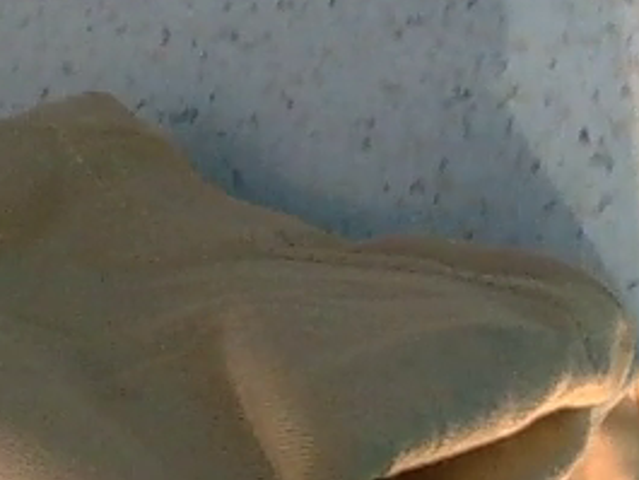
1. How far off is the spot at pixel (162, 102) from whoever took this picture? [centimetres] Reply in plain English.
The camera is separated from the spot at pixel (162, 102) by 23.5 centimetres.
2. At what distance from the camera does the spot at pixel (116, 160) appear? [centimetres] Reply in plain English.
The spot at pixel (116, 160) appears at a camera distance of 21.3 centimetres.
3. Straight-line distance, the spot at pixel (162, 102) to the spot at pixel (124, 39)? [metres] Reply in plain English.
The real-world distance between the spot at pixel (162, 102) and the spot at pixel (124, 39) is approximately 0.019 metres.
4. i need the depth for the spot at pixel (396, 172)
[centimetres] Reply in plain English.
Seen from the camera, the spot at pixel (396, 172) lies at a depth of 22.7 centimetres.
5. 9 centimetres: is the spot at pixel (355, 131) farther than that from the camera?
yes
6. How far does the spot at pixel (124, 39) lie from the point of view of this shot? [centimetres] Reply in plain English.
The depth of the spot at pixel (124, 39) is 23.6 centimetres.
